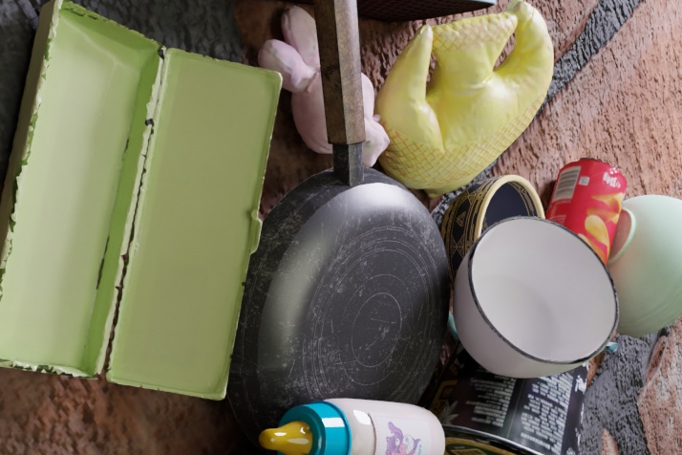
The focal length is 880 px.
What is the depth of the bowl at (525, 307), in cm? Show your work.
Endpoints: (451, 301), (617, 301)
Actual size ~ 11.9 cm
Apparent size = 617 - 451 = 166 px
Depth = focal length * actual size / apparent size = 880 * 11.9 / 166 = 63.1 cm
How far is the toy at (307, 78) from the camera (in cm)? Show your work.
Endpoints: (266, 40), (375, 163)
Actual size ~ 10.9 cm
Apparent size = sqrt((375 - 266)**2 + (163 - 40)**2) = 164 px
Depth = focal length * actual size / apparent size = 880 * 10.9 / 164 = 58.5 cm
